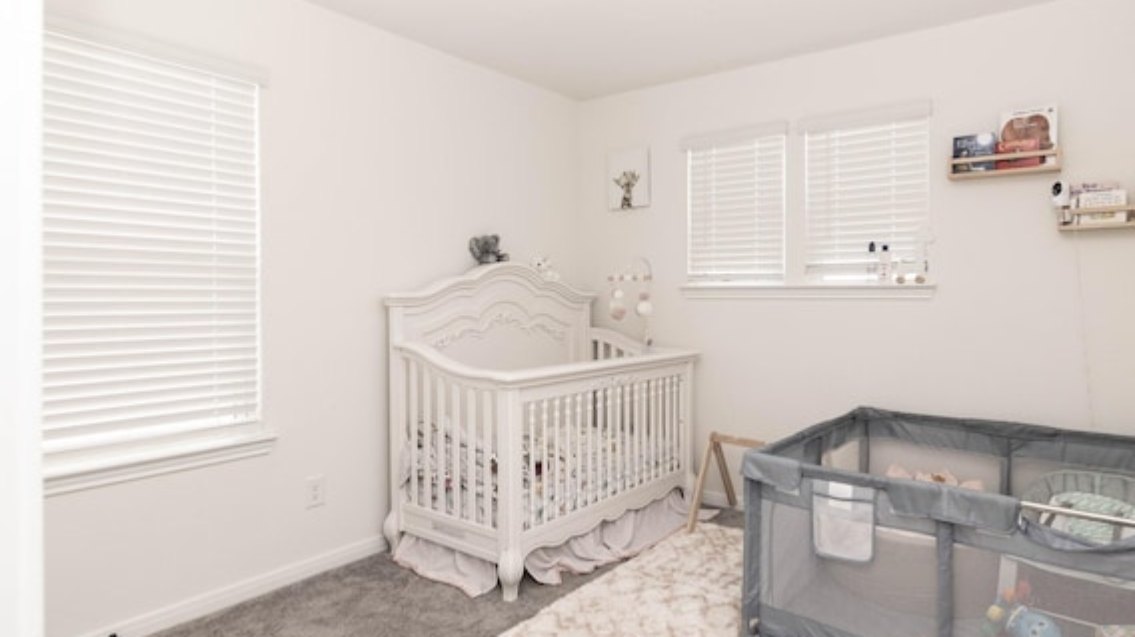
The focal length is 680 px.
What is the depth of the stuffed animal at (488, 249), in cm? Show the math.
Edges: (469, 253), (506, 253)
Actual size ≈ 17.9 cm
Size in the image = 506 − 469 = 37 px
Depth = focal length × actual size ÷ size in the image = 680 × 17.9 ÷ 37 = 329.0 cm
